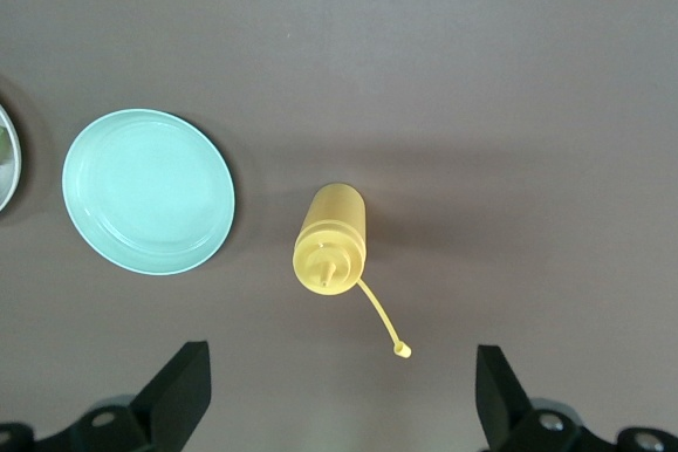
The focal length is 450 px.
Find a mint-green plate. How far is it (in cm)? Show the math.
Pixel: (146, 184)
Opposite edges: (85, 128), (211, 254)
Size in the image = sqrt((211 - 85)^2 + (254 - 128)^2) = 178 px
Physical size: about 19.8 cm
Distance from the camera = focal length * physical size / size in the image = 450 * 19.8 / 178 = 50.1 cm
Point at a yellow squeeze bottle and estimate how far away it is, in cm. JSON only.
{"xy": [331, 242], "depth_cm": 38.8}
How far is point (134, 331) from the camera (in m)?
0.595
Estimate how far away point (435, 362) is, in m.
0.604
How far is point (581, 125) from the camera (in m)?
0.524
